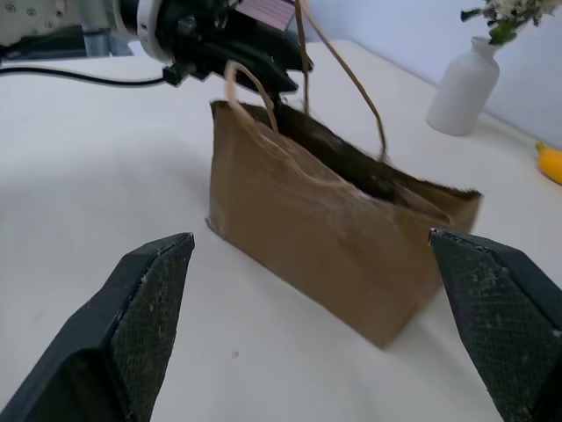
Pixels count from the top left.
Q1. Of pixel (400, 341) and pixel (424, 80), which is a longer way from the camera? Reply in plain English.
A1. Pixel (424, 80), I'd say.

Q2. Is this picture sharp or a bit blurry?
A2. A bit blurry

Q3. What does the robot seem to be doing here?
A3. Handling a brown bag by its handles

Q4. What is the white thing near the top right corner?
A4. It's a white vase with flowers in it.

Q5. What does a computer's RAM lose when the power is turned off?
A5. The data stored in it

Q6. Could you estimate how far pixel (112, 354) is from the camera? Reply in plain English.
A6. It's 0.057 m away.

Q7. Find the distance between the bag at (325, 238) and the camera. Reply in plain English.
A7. The bag at (325, 238) sits about 0.245 m away.

